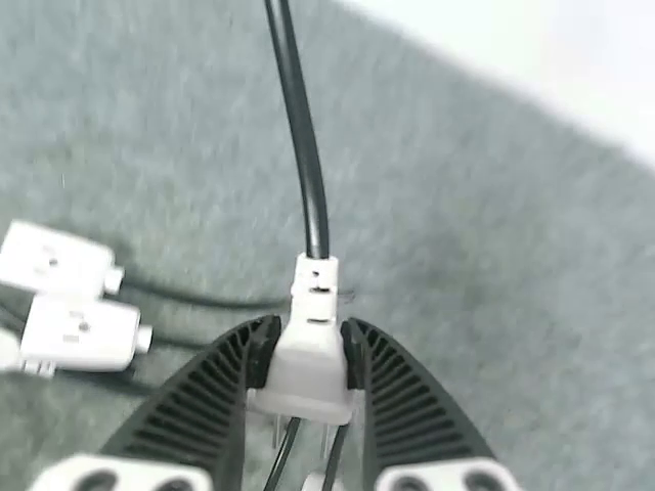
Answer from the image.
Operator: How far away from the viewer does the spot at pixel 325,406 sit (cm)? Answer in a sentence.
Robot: The camera is separated from the spot at pixel 325,406 by 11.7 cm.
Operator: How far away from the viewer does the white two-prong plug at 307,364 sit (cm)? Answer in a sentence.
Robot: The camera is separated from the white two-prong plug at 307,364 by 11.7 cm.
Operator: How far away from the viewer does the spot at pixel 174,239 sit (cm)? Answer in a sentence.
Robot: The camera is separated from the spot at pixel 174,239 by 26.5 cm.
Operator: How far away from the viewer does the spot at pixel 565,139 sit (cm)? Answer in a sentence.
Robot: The camera is separated from the spot at pixel 565,139 by 33.1 cm.
